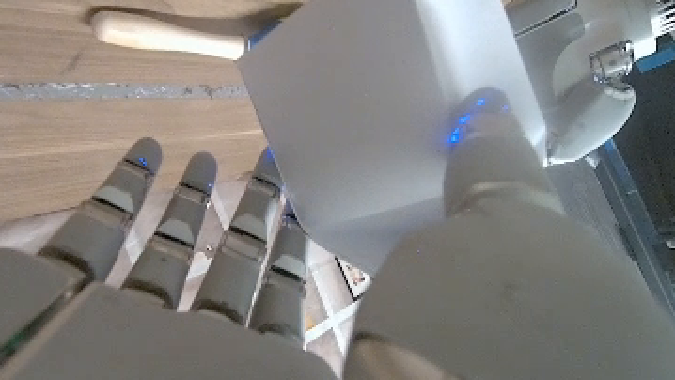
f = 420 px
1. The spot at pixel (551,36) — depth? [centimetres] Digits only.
35.5
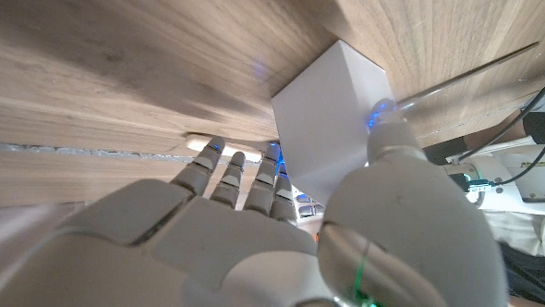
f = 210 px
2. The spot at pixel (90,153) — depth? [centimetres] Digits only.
22.3
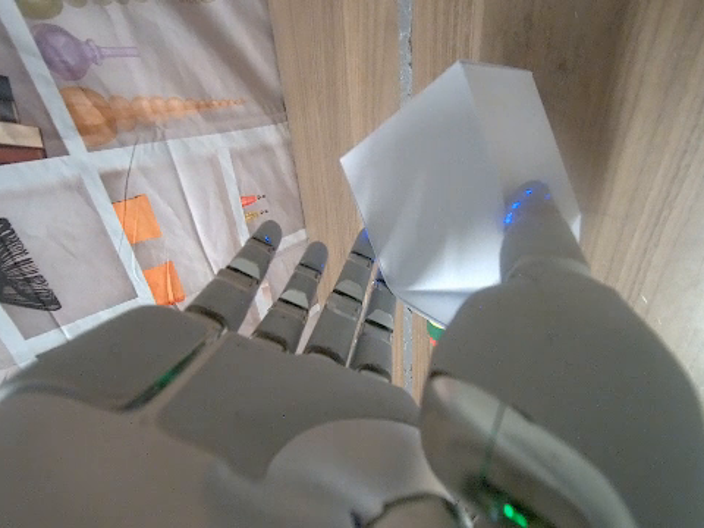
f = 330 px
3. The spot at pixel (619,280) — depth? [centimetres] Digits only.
24.7
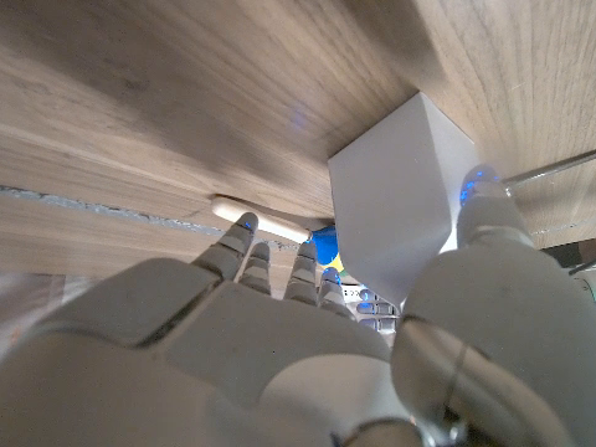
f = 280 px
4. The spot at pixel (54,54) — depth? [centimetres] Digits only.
12.8
